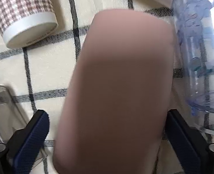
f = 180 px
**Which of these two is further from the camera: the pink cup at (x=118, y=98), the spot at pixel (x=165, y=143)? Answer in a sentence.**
Of the pink cup at (x=118, y=98) and the spot at pixel (x=165, y=143), the more distant from the viewpoint is the spot at pixel (x=165, y=143).

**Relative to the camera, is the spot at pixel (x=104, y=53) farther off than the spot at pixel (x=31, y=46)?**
no

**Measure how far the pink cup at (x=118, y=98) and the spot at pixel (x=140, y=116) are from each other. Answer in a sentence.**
The segment joining the pink cup at (x=118, y=98) and the spot at pixel (x=140, y=116) has a length of 1.5 cm.

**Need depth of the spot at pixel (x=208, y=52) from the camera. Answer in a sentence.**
From where the picture was taken, the spot at pixel (x=208, y=52) is about 8.5 cm away.

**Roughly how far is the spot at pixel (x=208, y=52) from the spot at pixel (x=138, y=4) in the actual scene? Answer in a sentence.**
The spot at pixel (x=208, y=52) and the spot at pixel (x=138, y=4) are 8.3 cm apart.

